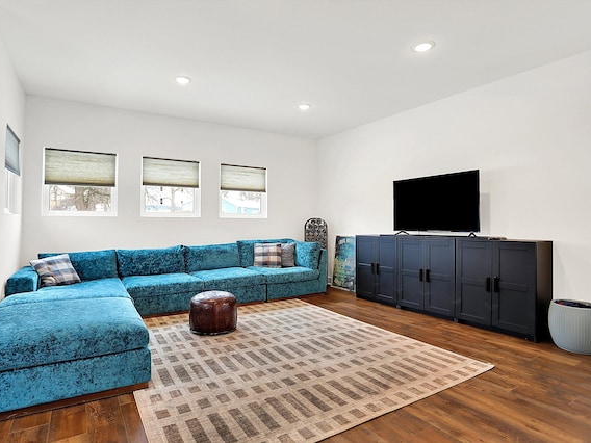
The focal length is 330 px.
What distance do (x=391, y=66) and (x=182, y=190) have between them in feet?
11.7

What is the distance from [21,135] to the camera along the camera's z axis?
13.0 feet

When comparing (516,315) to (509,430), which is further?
(516,315)

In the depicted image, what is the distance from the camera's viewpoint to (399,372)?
258cm

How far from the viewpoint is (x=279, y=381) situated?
2.42 m

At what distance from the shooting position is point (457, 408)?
211 cm

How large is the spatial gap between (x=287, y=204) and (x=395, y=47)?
3632 millimetres

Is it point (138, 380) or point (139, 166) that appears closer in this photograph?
point (138, 380)

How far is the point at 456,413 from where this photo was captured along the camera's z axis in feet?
6.75

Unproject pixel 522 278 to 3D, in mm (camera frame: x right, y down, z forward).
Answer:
(2275, 568, 3412)

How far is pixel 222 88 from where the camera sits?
4098mm

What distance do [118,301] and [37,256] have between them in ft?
7.11

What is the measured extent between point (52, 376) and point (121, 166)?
3.45 meters

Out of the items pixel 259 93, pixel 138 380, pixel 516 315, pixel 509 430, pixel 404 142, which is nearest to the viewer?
pixel 509 430

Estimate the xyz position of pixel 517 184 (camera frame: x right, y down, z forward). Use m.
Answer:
(2.48, -0.41, 3.80)

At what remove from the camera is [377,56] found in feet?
11.0

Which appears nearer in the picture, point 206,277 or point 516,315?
point 516,315

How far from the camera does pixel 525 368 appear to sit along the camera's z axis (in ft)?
8.93

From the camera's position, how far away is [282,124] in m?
5.66

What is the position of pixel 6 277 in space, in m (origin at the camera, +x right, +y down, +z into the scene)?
(-2.96, 0.57, 3.29)

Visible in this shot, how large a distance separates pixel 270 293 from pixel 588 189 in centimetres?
386

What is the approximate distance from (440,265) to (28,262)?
17.2ft

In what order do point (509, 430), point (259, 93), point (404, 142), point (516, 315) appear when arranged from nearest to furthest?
point (509, 430), point (516, 315), point (259, 93), point (404, 142)
